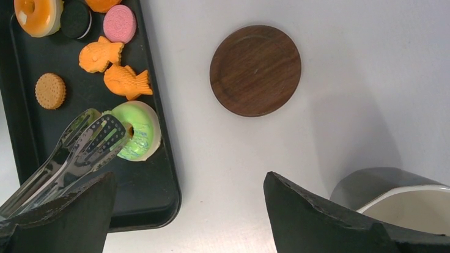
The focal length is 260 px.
If someone wants to set a spoon beside the glazed green toy doughnut on the same side as the gripper, which side, left or right, in the camera's view should they use?
[A] left
[B] right
B
To push the glazed green toy doughnut off the farther of the photo's left and right edges, which side of it do I poke, right or left?
[A] left
[B] right
A
If the black rectangular tray seen at <143, 189> were shoved to the left across the picture, would it head toward the middle or the edge?
[A] the edge
[B] the middle
A
